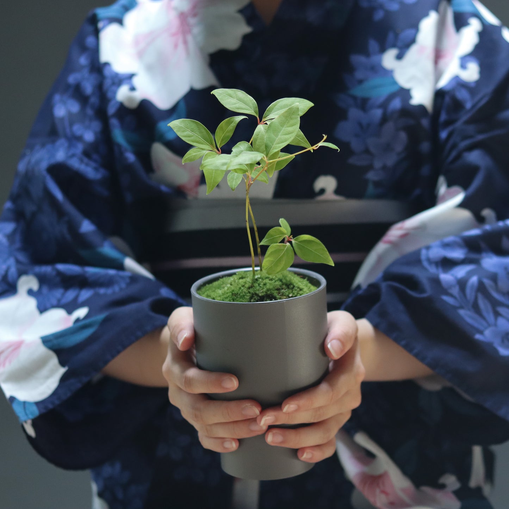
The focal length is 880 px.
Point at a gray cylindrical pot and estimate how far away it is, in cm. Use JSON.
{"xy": [262, 362], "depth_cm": 53.5}
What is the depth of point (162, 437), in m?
0.76
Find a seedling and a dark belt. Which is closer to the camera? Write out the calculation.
Seedling: at (256, 166), depth ~ 52.4 cm
Dark belt: at (228, 241), depth ~ 76.4 cm
Compare the depths: 52.4 < 76.4
Answer: seedling
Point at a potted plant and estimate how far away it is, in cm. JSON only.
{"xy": [260, 296], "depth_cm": 53.7}
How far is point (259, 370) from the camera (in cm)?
53.9
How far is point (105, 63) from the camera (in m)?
0.78
